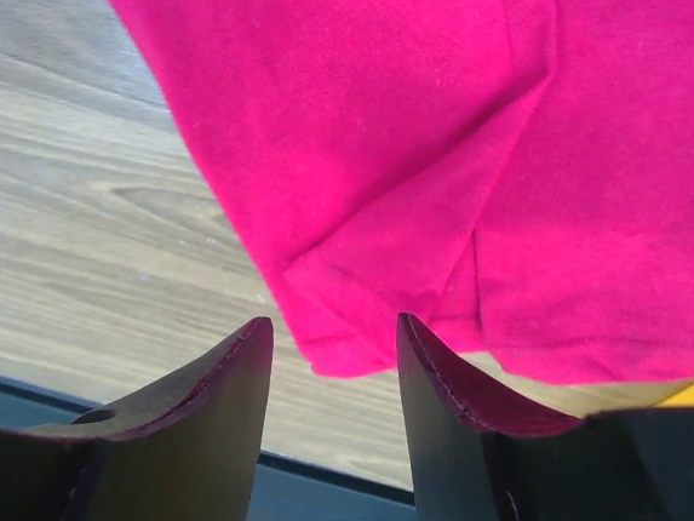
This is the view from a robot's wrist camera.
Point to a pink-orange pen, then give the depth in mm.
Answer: no pink-orange pen visible
Any shirt in view? Answer yes or no.
Answer: yes
How far does the surface at (x=200, y=113) lie from the point of view of this shot?
Answer: 170 millimeters
